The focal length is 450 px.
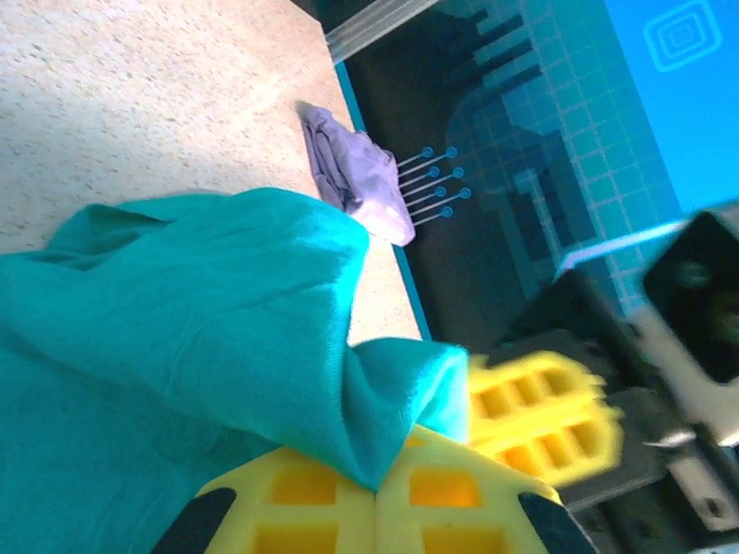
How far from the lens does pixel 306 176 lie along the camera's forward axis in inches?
22.86

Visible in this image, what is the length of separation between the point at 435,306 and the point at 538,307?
602mm

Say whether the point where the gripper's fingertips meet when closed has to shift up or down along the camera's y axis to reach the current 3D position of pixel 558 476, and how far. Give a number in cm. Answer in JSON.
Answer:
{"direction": "down", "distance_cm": 2.3}

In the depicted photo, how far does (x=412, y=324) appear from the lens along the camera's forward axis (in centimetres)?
72.1

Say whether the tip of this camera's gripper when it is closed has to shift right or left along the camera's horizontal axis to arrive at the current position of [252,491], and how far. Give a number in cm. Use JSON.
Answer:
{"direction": "left", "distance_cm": 1.8}

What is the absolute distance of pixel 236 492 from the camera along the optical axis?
0.06 meters

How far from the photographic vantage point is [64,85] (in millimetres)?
326

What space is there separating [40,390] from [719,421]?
0.899 ft

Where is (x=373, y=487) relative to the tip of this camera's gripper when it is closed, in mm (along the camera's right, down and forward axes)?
(-1, -4, -30)

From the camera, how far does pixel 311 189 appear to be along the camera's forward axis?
22.84 inches

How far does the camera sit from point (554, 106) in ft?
2.23

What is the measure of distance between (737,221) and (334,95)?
69.6cm

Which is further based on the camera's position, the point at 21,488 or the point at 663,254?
the point at 21,488

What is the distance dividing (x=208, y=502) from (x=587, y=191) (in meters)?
0.71

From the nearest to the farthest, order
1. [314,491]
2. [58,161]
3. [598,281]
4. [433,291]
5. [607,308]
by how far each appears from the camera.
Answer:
[314,491] → [607,308] → [58,161] → [598,281] → [433,291]

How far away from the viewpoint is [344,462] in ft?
0.23

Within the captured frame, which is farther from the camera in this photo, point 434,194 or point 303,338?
point 434,194

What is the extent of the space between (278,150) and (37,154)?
28.1 cm

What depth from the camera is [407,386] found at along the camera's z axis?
80 millimetres

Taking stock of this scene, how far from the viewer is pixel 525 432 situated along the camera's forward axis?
135 millimetres

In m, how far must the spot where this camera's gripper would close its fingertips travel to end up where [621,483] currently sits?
0.08

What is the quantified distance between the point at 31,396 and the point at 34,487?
0.04 metres

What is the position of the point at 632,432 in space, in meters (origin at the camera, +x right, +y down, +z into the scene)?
(0.081, 0.048, 0.137)

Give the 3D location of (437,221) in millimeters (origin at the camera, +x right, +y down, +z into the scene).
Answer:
(116, -95, 775)

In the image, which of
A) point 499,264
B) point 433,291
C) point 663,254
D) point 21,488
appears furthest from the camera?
point 433,291

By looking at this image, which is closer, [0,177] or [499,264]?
[0,177]

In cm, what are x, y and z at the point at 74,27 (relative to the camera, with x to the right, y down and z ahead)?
(-23.2, -19.6, 35.0)
